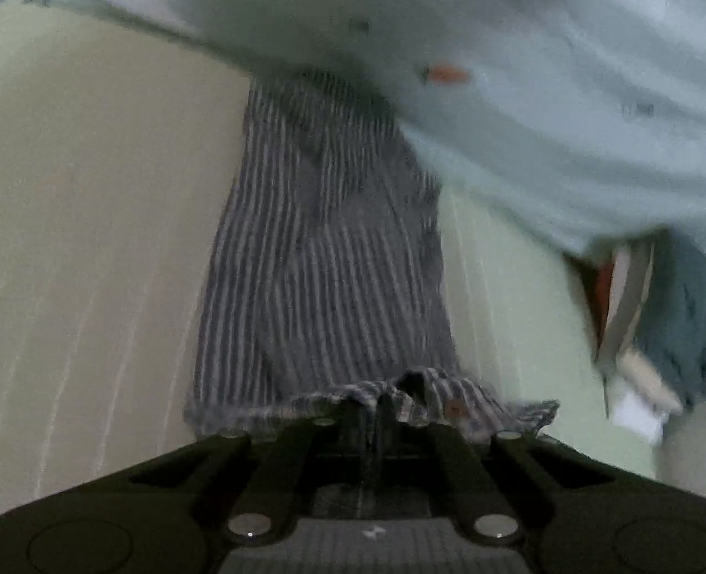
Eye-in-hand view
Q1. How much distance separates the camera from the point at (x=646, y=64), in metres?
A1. About 0.370 metres from the camera.

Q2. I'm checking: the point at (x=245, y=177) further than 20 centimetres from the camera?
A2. yes

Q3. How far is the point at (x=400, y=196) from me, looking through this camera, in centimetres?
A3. It's 42.7 centimetres away.

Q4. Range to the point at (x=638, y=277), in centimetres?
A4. That's 61.1 centimetres.

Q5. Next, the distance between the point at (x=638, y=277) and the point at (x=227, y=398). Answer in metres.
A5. roughly 0.697 metres

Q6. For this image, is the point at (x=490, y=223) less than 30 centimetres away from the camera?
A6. no

